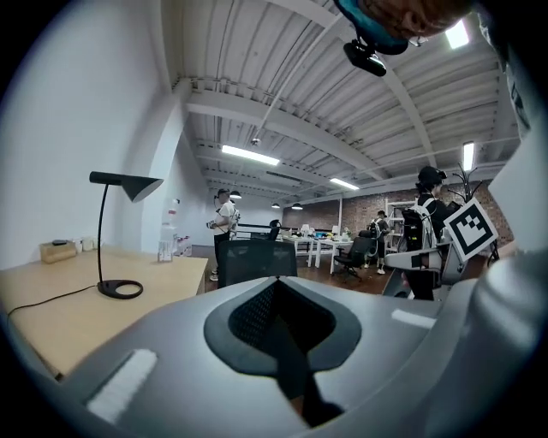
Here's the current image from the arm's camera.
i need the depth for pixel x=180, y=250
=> Depth: 236.7 cm.
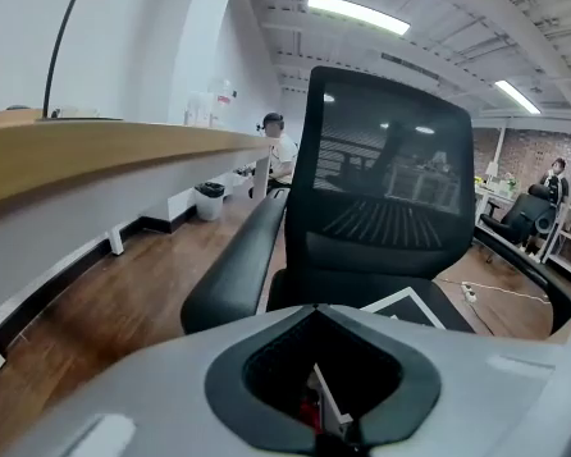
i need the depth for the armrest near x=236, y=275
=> Depth: 15.0 cm.
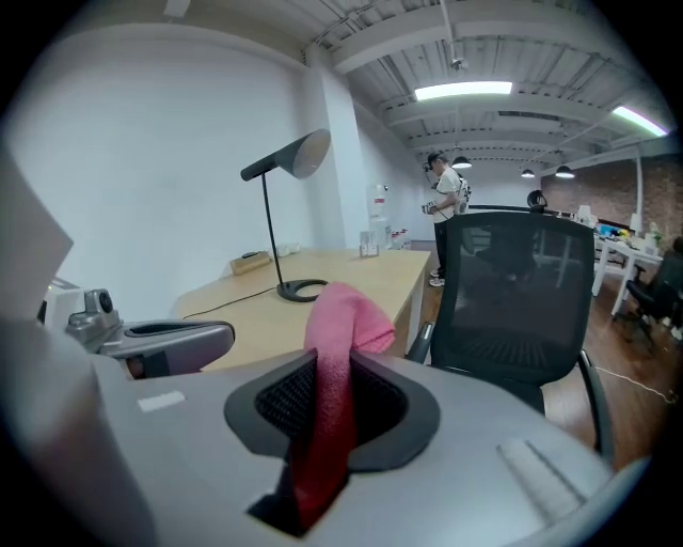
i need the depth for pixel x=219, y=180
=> Depth: 79.4 cm.
